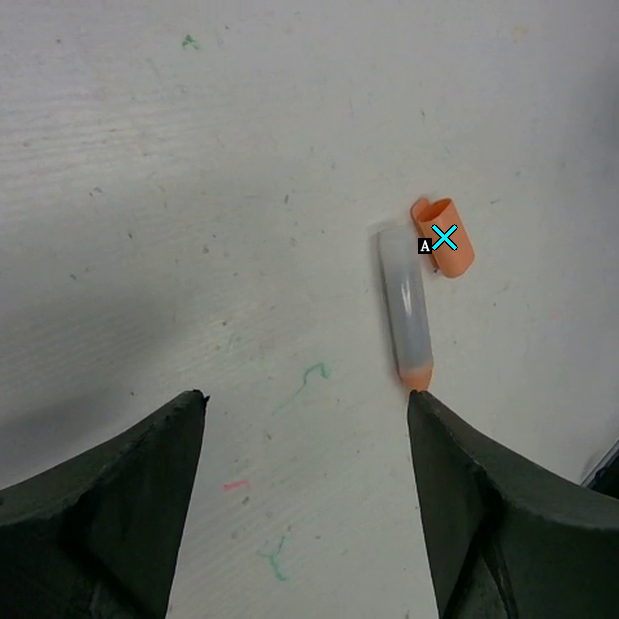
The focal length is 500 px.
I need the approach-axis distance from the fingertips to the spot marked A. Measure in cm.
approximately 12.6 cm
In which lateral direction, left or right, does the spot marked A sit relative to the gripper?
right
